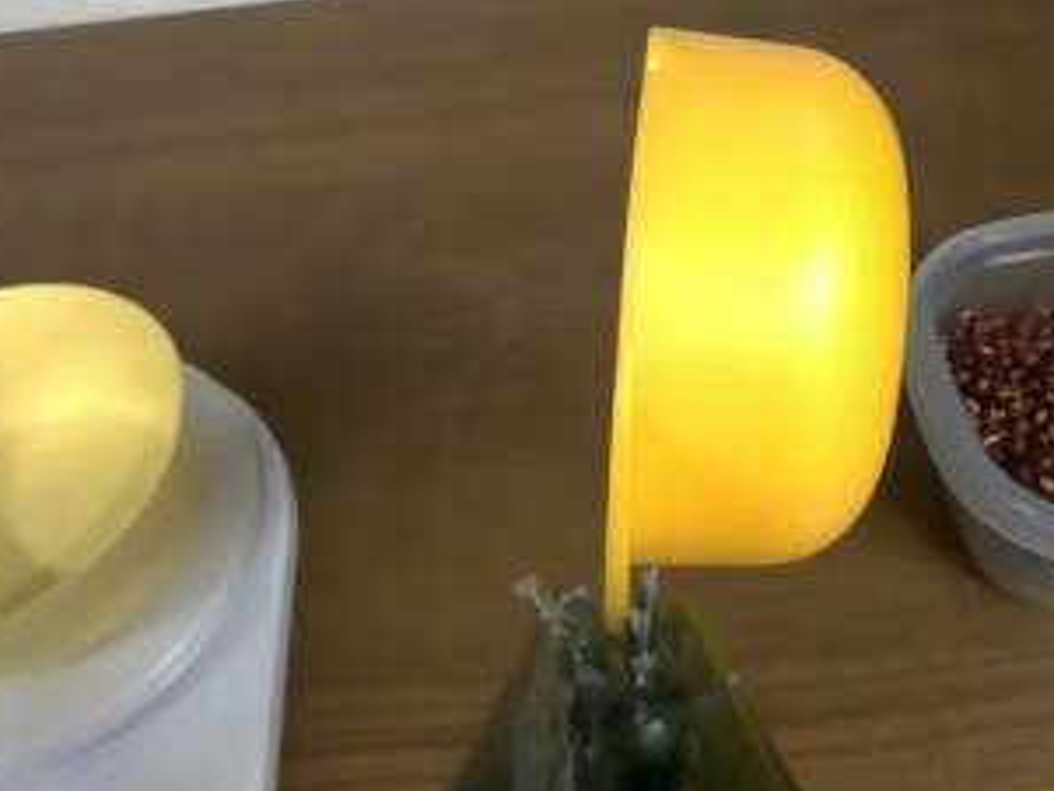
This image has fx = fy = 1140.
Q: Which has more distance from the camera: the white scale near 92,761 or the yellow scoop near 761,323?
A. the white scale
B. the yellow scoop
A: A
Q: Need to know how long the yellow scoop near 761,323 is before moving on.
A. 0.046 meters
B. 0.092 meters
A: A
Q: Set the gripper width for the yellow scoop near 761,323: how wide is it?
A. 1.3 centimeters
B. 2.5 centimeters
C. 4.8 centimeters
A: B
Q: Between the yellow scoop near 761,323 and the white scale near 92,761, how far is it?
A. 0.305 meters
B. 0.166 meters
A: A
